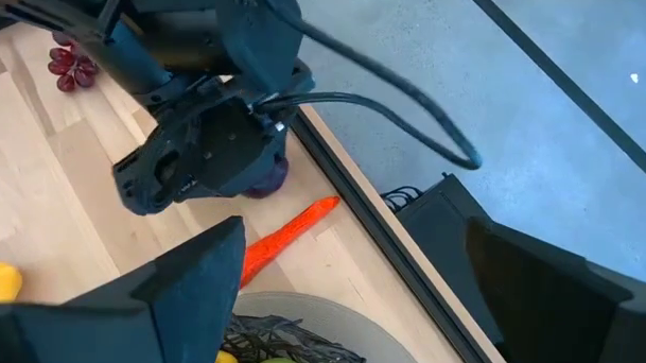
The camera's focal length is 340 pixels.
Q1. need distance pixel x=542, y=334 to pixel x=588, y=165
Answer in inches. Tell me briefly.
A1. About 62.6in apart.

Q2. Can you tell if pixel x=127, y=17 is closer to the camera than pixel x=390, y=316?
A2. yep

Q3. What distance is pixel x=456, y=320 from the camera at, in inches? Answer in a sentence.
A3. Its depth is about 13.9in.

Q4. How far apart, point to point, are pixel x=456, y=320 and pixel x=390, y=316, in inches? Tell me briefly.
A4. Around 2.6in.

